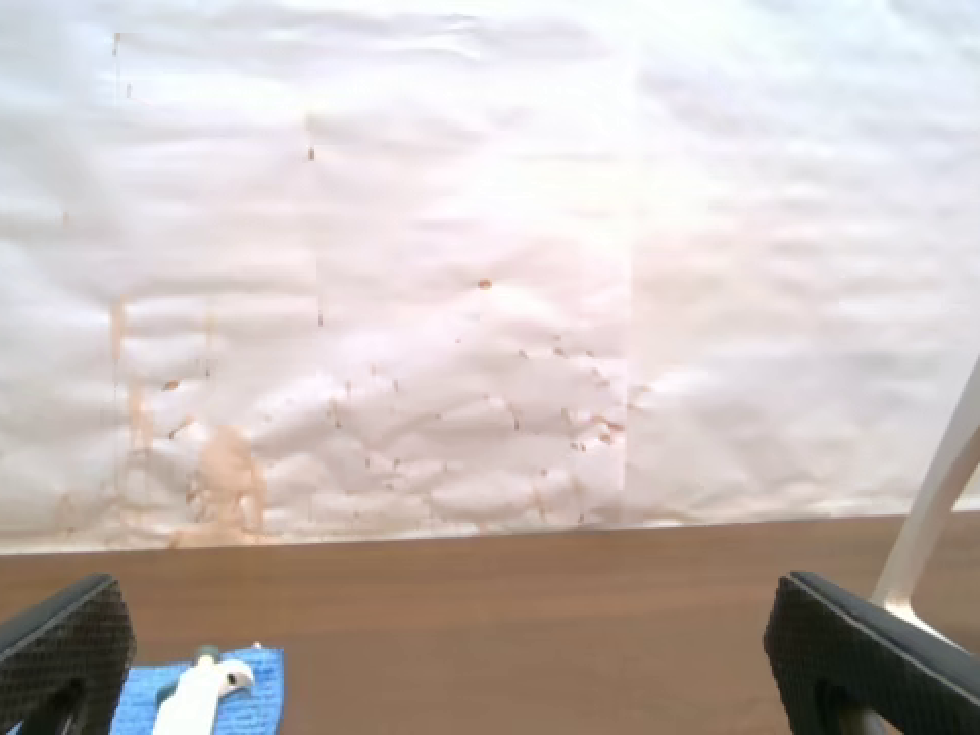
The blue cloth located at column 254, row 684, left or right of the fingertips, and how much?
Answer:
13.3 cm to the left.
how far ahead of the gripper tips is the blue cloth located at column 254, row 684 along its axis
Answer:
21.5 cm.
